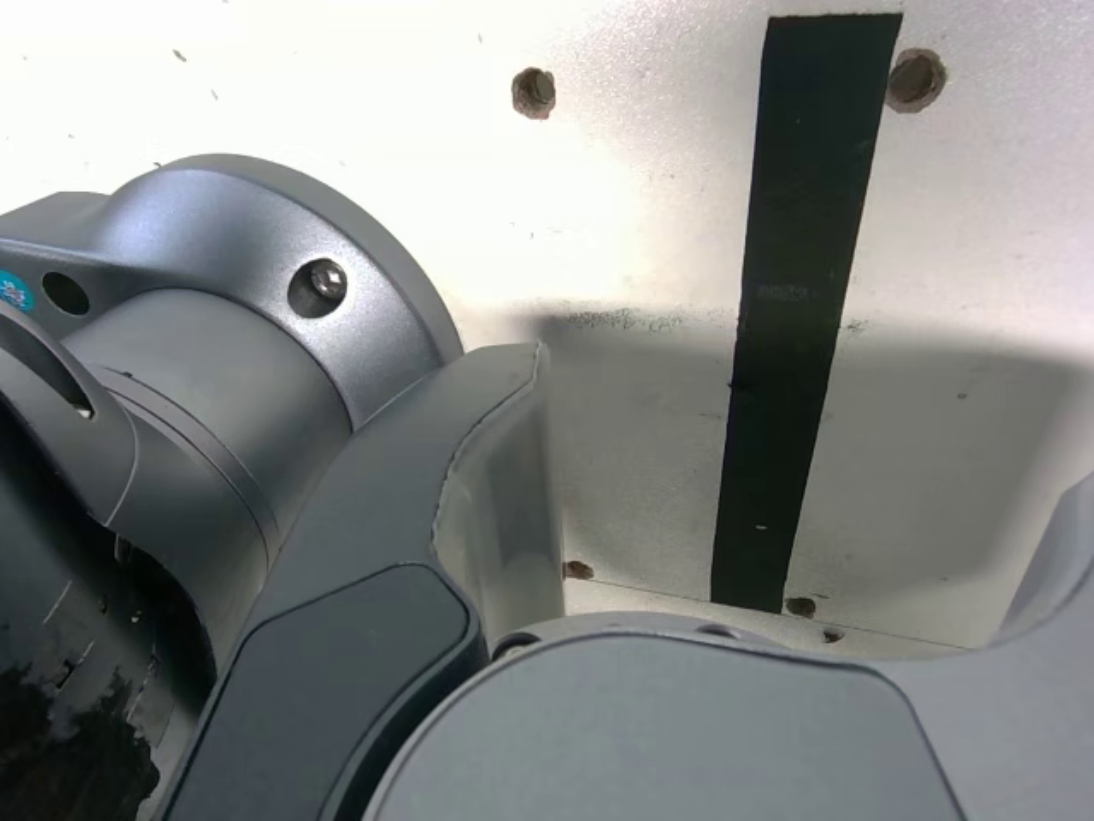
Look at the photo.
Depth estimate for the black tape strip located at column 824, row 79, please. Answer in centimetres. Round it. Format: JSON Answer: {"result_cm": 11}
